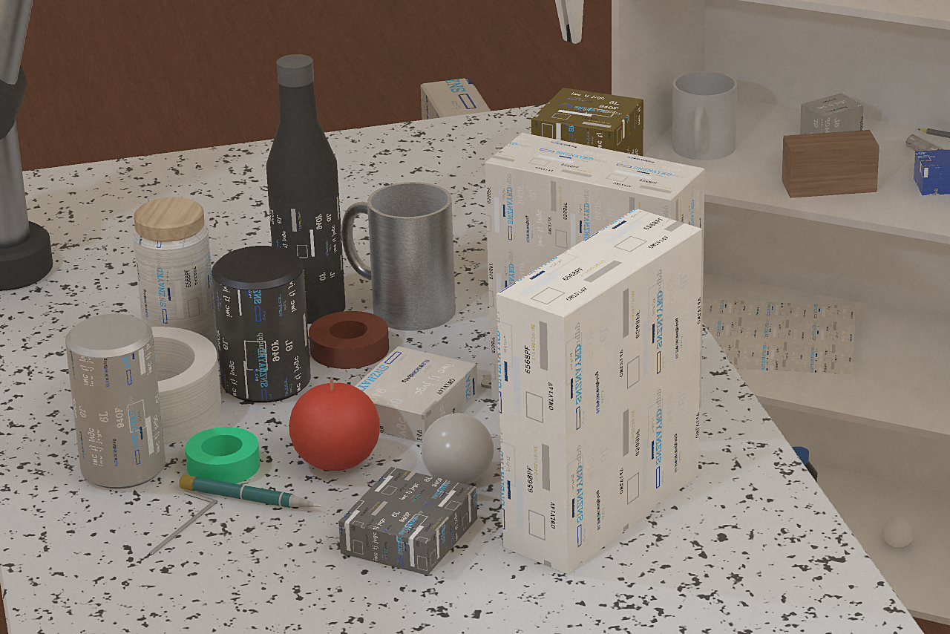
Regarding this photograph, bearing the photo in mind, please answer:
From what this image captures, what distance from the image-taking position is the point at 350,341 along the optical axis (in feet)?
6.96

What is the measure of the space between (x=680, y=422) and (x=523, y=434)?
15.4 centimetres

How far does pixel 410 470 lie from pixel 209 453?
6.27 inches

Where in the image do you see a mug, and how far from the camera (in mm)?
(407,254), 2141 mm

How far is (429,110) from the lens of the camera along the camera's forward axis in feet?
13.84

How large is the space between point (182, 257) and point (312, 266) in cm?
13.4

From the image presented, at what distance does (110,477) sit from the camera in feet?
6.41

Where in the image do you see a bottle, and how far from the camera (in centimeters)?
(306, 189), 213.2 centimeters

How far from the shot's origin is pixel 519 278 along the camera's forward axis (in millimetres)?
2002

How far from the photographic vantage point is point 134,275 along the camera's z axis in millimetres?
2282

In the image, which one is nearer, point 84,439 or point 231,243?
point 84,439

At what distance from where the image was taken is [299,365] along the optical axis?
2.07 metres

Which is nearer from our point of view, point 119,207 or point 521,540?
point 521,540

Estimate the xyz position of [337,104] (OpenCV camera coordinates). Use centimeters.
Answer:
(-26.4, -40.8, 489.4)

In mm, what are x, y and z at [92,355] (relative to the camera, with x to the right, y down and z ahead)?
(-286, 29, 1906)

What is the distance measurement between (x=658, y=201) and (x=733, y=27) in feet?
5.09

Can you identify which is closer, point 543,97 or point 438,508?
point 438,508

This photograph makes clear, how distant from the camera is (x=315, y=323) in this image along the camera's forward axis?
215.2 cm

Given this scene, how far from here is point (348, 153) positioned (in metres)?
2.50
